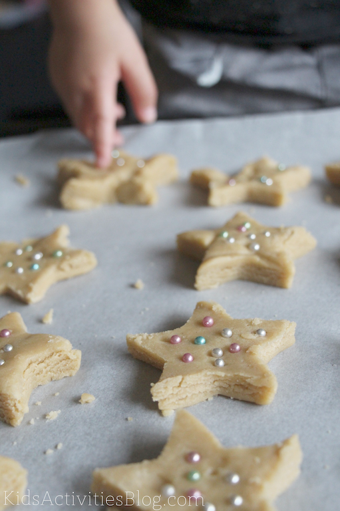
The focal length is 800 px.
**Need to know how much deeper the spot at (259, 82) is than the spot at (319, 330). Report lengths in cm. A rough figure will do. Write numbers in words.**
Thirteen centimetres

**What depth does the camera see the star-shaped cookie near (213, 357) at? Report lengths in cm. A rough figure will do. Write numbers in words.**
Thirty-two centimetres

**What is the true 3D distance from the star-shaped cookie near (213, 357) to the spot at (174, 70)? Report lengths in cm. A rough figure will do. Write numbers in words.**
Twenty-two centimetres

